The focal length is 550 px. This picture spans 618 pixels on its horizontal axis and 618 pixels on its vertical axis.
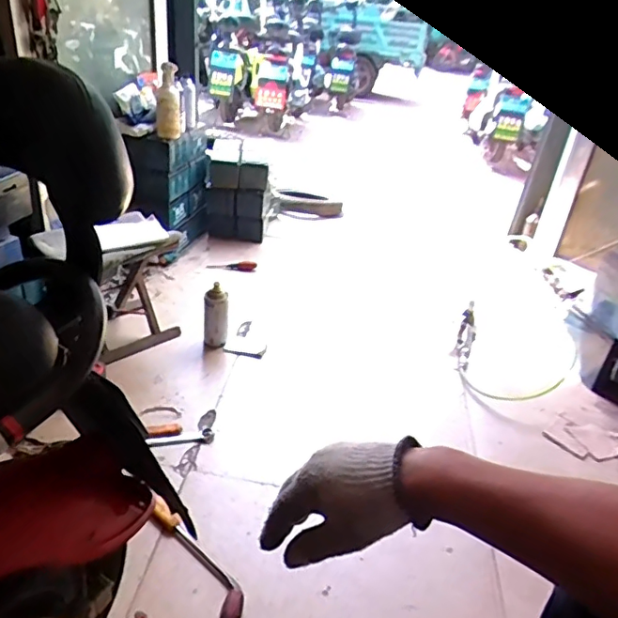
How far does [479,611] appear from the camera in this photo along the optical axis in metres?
0.892

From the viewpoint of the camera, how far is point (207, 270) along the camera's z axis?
186.0 cm

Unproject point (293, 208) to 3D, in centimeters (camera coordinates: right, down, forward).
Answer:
(-6.8, -44.3, 239.3)

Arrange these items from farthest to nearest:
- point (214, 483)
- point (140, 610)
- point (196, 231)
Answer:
1. point (196, 231)
2. point (214, 483)
3. point (140, 610)

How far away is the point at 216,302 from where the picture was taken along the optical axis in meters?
1.415

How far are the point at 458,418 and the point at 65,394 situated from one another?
1.179 m

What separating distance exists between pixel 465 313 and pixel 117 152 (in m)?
1.411

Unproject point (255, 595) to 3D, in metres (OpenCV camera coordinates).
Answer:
(-0.084, 0.457, 0.868)

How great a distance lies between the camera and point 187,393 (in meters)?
1.297

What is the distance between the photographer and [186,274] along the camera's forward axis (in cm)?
183.6

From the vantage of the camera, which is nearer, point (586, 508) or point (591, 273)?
point (586, 508)

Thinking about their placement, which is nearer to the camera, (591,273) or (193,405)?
(193,405)

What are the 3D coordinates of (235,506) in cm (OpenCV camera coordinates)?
(-13.9, 37.2, 102.4)

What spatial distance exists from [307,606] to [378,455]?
1.797 ft

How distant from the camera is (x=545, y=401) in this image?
1411 millimetres

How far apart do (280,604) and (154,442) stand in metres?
0.416

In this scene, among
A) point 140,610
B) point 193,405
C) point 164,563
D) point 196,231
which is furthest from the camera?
point 196,231

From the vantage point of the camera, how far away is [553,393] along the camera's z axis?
1.438m

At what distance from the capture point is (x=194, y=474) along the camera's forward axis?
42.27 inches

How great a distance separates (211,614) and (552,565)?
622 mm

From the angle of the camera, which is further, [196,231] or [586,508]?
[196,231]

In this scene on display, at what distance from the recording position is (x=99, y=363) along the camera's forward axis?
1.290 m

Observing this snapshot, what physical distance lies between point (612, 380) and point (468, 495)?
1239mm
